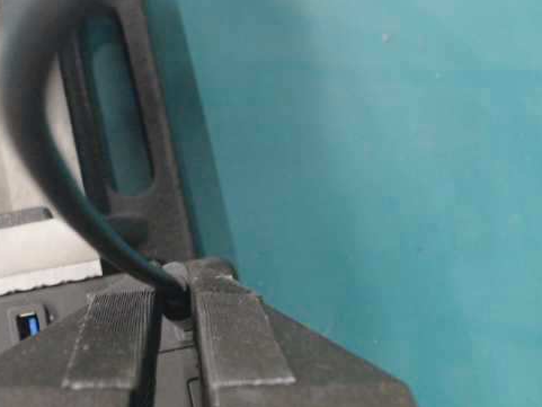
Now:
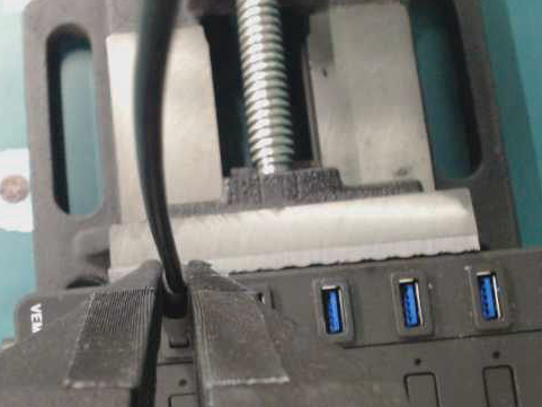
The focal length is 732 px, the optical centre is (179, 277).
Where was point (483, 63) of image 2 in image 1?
[151, 77]
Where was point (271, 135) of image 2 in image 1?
out of view
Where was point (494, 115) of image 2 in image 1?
[163, 128]
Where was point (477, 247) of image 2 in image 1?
[99, 272]
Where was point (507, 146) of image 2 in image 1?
[187, 157]
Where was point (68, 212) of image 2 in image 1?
out of view
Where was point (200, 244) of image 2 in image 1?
out of view
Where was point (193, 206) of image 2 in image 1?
out of view
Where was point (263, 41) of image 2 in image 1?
out of view
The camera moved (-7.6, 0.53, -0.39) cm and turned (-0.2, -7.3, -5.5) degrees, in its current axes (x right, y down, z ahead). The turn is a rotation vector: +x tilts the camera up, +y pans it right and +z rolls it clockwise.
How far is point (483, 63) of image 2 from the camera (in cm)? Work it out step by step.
Same point in image 1: (151, 77)
Lens distortion: small
With the camera's turn undone = (151, 77) rotated by (0.2, 7.3, 5.5) degrees = (264, 76)
Parallax in x = 264 - 483 = -219 px
Pixels from centre = 264 - 179 = 85 px
Depth = (focal length × move right - pixels from centre × move ahead) / parallax = (732 × (-7.6) - 85 × (-0.39)) / (-219) = (-5563.2 - (-33.15)) / (-219) = -5530.05 / (-219) = 25.3 cm
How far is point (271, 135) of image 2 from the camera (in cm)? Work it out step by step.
Same point in image 1: out of view, so can't triangulate
Estimated depth ≈ 21.5 cm
